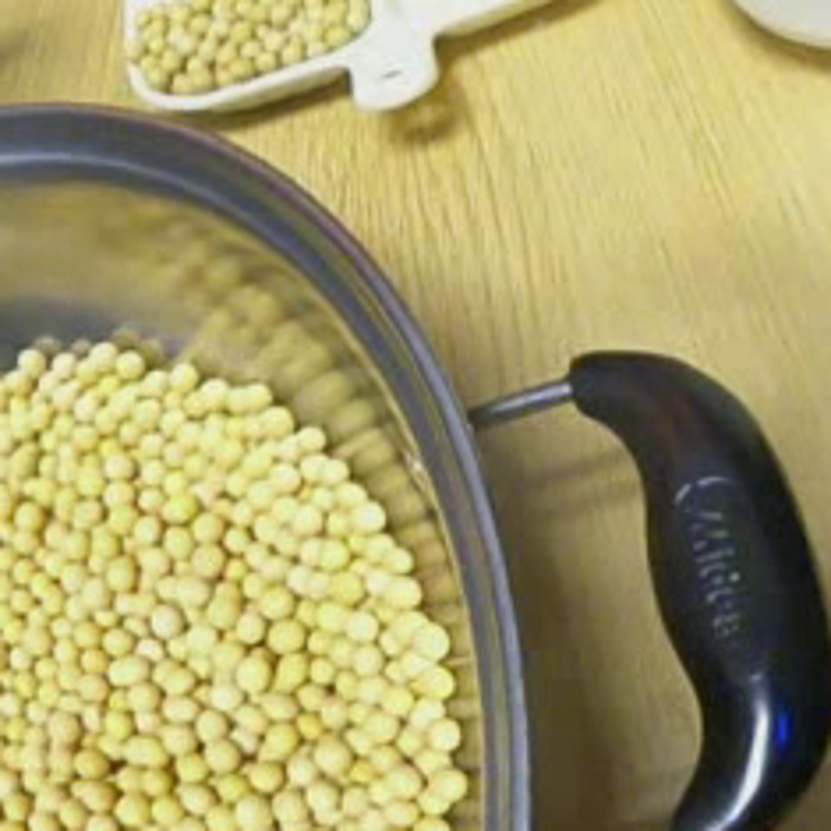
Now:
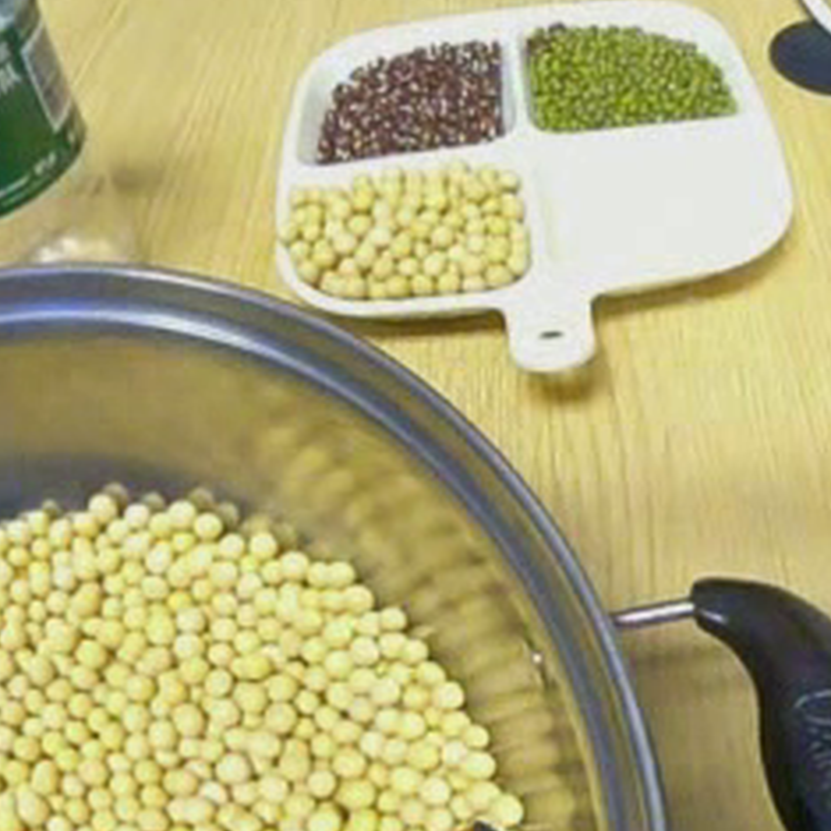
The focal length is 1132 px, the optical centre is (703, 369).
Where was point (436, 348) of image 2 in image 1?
[294, 123]
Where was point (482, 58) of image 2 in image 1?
out of view
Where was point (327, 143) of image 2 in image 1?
out of view
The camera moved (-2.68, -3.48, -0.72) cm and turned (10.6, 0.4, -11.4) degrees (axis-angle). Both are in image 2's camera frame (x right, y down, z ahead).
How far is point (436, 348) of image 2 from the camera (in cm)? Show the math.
In image 1: (294, 123)
Lens distortion: too large to triangulate
Estimated depth ≈ 30.4 cm
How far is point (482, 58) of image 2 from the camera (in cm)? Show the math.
In image 1: out of view, so can't triangulate
Estimated depth ≈ 38.7 cm
